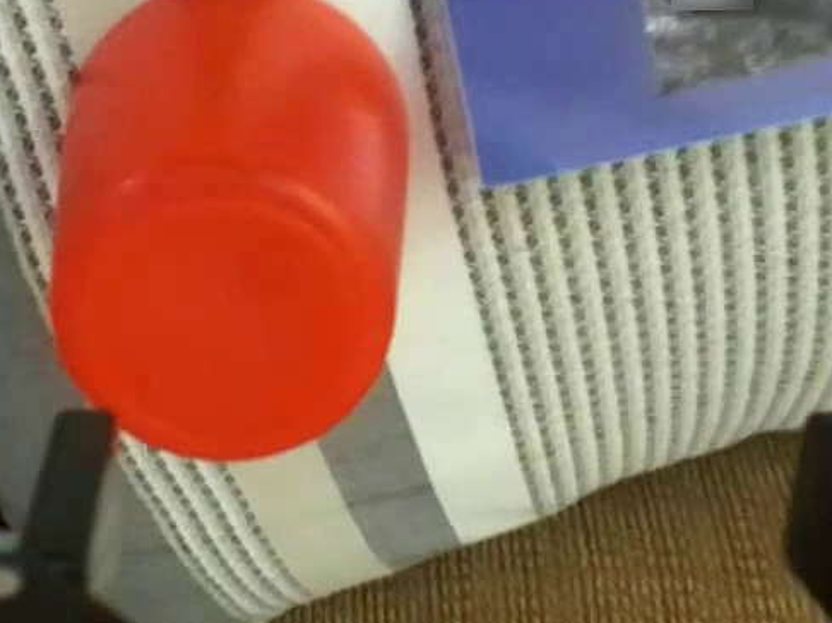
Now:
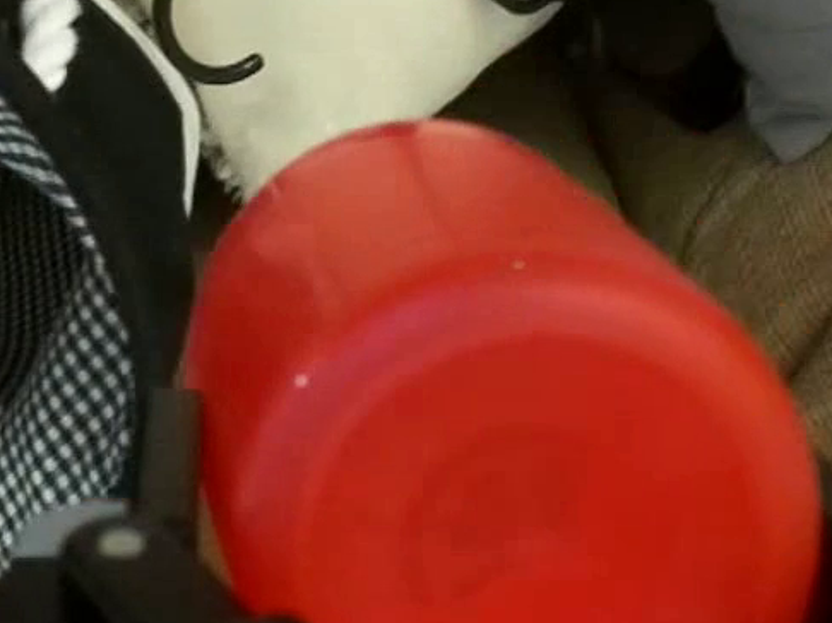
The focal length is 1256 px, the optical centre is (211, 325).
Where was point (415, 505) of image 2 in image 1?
out of view
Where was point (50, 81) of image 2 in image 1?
out of view
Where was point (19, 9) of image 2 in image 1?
out of view
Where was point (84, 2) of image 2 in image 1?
out of view
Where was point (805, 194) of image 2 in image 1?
out of view
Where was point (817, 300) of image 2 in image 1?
out of view
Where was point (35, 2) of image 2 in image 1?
out of view
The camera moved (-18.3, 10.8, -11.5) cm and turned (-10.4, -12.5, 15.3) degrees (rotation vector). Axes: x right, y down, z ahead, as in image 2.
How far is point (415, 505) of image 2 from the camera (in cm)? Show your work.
In image 1: out of view, so can't triangulate
Estimated depth ≈ 13.3 cm
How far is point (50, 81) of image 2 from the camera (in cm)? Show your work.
In image 1: out of view, so can't triangulate
Estimated depth ≈ 32.6 cm
